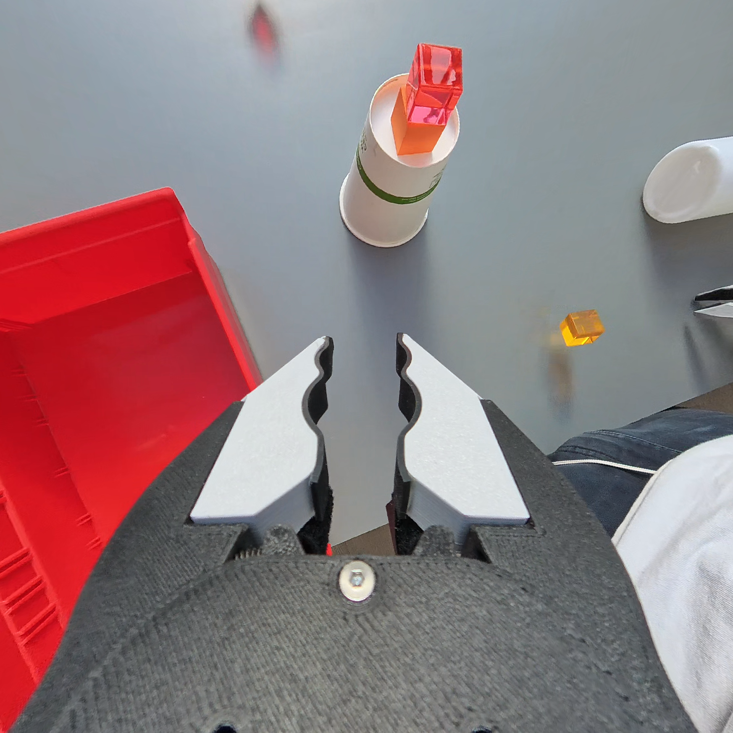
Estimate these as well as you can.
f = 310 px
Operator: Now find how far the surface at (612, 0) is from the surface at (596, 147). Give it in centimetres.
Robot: 16.3
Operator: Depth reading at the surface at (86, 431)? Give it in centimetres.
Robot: 27.6
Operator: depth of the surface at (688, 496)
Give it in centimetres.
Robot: 22.9
